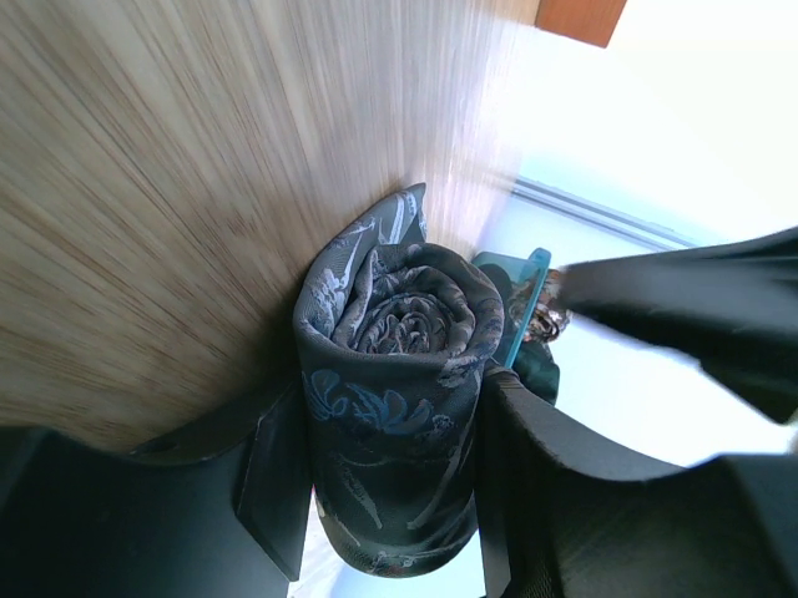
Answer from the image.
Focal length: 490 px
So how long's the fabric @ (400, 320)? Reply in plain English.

The span of the fabric @ (400, 320) along its longest direction is 10.2 cm.

